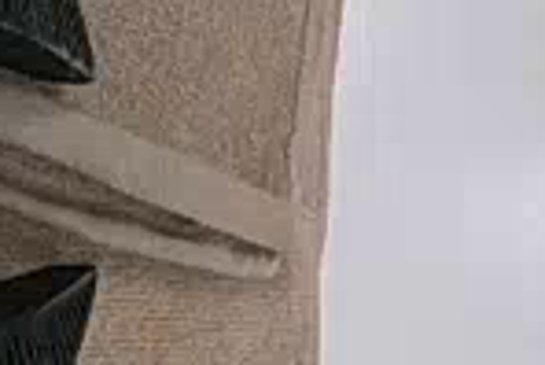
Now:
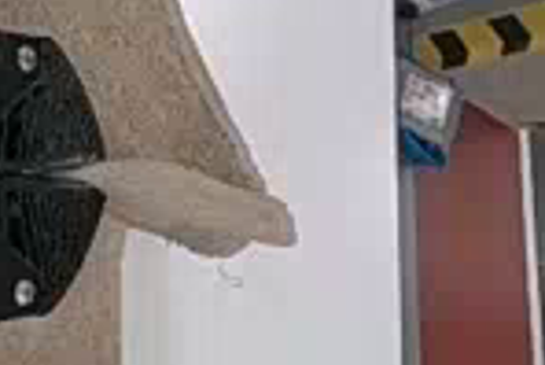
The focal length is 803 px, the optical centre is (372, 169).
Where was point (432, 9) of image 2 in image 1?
out of view
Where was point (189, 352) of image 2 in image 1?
out of view
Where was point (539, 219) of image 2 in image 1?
out of view
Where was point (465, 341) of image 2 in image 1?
out of view
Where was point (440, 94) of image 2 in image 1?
out of view
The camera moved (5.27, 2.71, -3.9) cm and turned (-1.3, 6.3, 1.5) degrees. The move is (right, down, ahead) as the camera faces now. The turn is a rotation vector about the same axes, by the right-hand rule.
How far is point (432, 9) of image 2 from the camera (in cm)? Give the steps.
Same point in image 1: out of view, so can't triangulate
Estimated depth ≈ 231.4 cm
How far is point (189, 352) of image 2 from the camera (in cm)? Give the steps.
Same point in image 1: out of view, so can't triangulate
Estimated depth ≈ 33.3 cm
